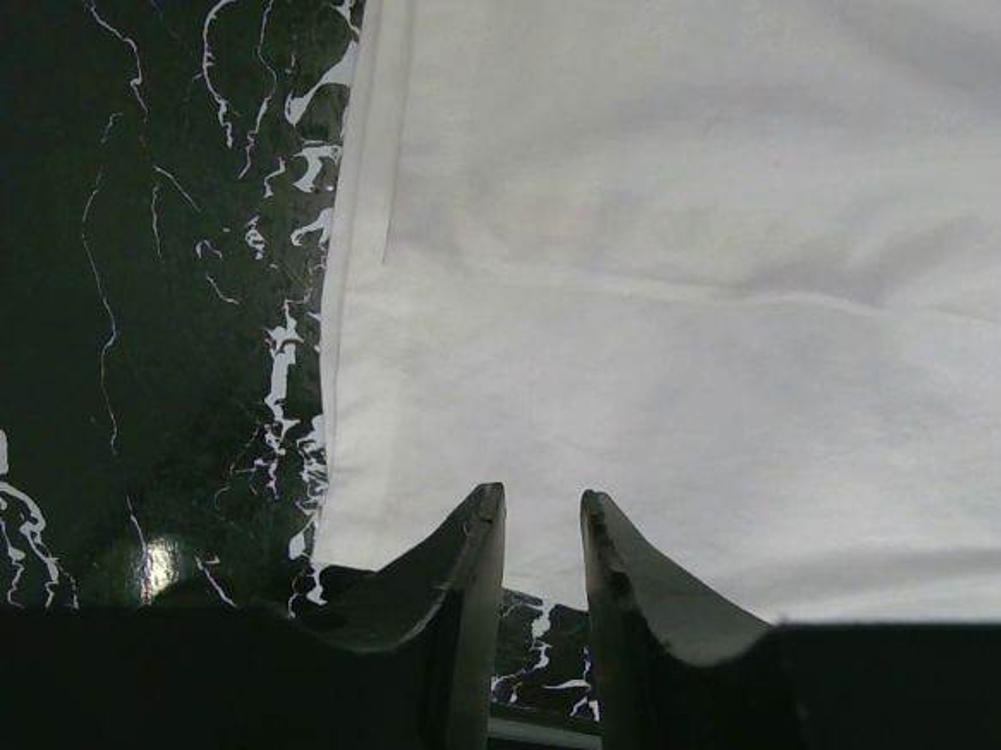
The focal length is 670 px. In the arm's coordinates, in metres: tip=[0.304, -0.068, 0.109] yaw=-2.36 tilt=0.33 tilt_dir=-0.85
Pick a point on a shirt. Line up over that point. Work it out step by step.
Shirt: pixel (721, 258)
Where the gripper would land: (541, 333)
Offset right in the image ≈ 0.057 m
Offset up in the image ≈ 0.028 m
Image right, in the arm's axes = (cos(yaw), sin(yaw)) = (cos(-2.36), sin(-2.36)) = (-0.710, -0.704)
Image up, in the arm's axes = (-sin(yaw), cos(yaw)) = (0.704, -0.710)
Move = offset right × image right + offset up × image up = 0.057 × (-0.710, -0.704) + 0.028 × (0.704, -0.710) = (-0.021, -0.060) m
Target = tip + move = (0.304, -0.068) + (-0.021, -0.060) = (0.283, -0.128) m
Length of the move = √((-0.021)² + (-0.060)²) = 0.064 m
Lined up already (within 0.02 m)? 0.064 ≥ 0.02, so no
